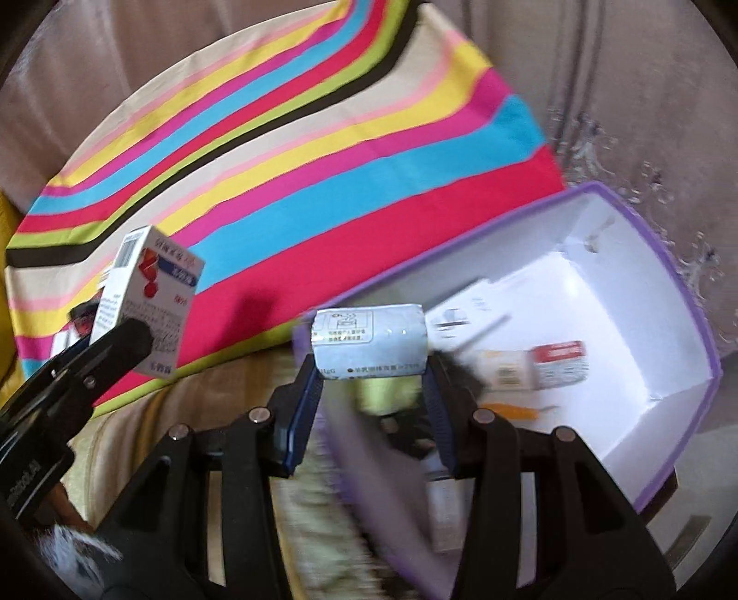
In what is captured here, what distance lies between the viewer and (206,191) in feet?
0.960

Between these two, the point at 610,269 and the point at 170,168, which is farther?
the point at 170,168

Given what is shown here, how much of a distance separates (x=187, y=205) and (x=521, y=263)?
0.403 m

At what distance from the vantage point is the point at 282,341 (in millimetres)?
194

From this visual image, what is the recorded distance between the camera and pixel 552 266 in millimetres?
288

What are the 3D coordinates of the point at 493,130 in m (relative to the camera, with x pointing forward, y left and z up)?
(0.253, -0.131, 0.171)

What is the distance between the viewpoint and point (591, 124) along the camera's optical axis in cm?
52.9

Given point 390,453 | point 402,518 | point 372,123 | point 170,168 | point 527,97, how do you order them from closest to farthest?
point 402,518 < point 390,453 < point 372,123 < point 170,168 < point 527,97

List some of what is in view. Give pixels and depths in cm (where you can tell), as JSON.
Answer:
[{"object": "pale blue packet", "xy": [369, 344], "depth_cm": 10.6}, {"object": "purple-rimmed box", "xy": [664, 295]}]

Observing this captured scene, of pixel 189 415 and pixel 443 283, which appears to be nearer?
pixel 189 415

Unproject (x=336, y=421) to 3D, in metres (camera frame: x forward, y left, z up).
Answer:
(0.167, 0.023, -0.084)

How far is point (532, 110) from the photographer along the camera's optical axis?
25.54 inches

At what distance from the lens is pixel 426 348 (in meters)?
0.109

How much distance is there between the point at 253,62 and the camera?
1.324 feet

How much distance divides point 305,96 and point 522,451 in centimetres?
49.4

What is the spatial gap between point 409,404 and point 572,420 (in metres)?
0.170

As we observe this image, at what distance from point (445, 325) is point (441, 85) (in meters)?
0.286

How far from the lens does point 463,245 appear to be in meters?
0.198
